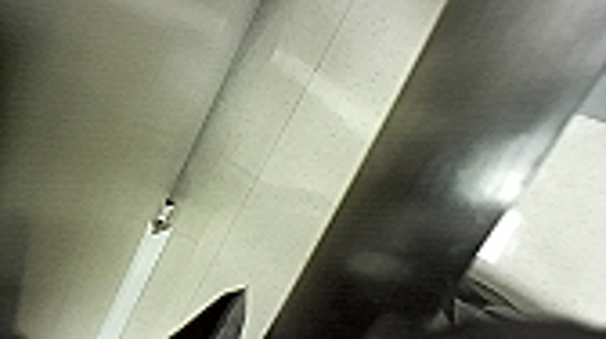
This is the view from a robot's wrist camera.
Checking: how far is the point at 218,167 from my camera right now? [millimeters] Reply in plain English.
The point at 218,167 is at a depth of 849 mm.
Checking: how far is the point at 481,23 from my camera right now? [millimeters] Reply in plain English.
The point at 481,23 is at a depth of 133 mm.
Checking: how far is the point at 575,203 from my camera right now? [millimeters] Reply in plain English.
The point at 575,203 is at a depth of 620 mm.
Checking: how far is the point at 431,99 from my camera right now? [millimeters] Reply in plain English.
The point at 431,99 is at a depth of 137 mm.
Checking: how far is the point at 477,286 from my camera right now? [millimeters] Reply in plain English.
The point at 477,286 is at a depth of 602 mm.
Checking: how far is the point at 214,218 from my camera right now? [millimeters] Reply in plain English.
The point at 214,218 is at a depth of 870 mm.
